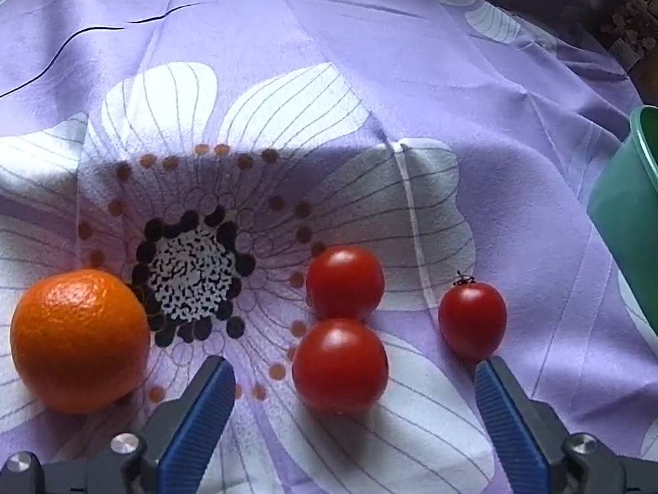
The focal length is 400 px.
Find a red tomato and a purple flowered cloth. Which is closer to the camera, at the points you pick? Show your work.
Red tomato: pixel (339, 367), depth ≈ 11.8 cm
Purple flowered cloth: pixel (175, 124), depth ≈ 14.2 cm
Comparison: 11.8 < 14.2
Closer to the camera: red tomato
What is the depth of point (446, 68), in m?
0.277
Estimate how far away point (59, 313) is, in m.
0.083
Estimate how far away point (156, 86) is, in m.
0.161
